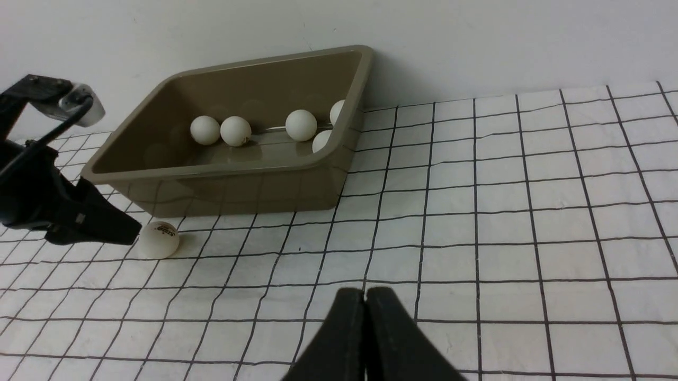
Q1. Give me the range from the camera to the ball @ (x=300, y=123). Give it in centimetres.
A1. 59.5 centimetres

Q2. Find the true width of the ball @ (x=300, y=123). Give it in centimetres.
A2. 3.9 centimetres

